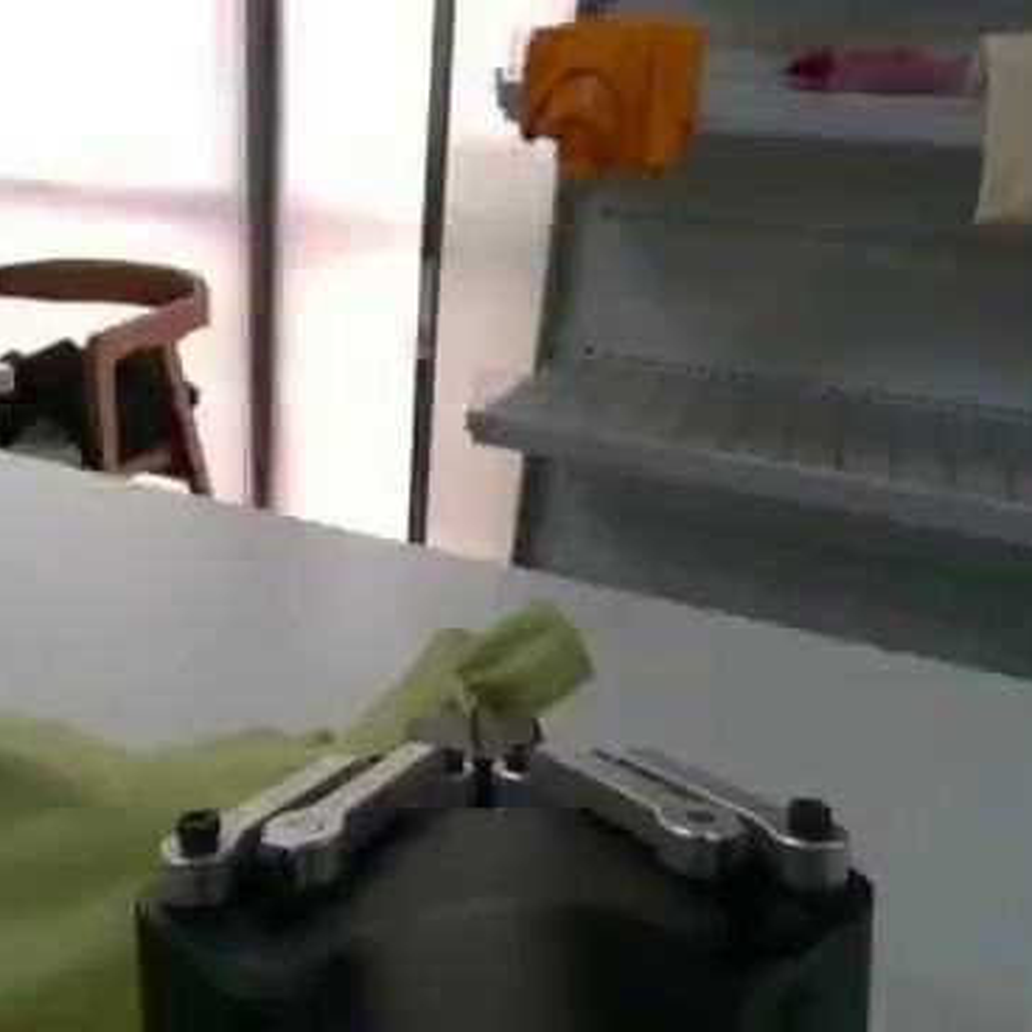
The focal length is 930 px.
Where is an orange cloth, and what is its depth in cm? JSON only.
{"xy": [612, 68], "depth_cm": 91.6}
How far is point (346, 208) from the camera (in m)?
1.74
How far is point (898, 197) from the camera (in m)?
1.18
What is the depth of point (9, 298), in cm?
191.3
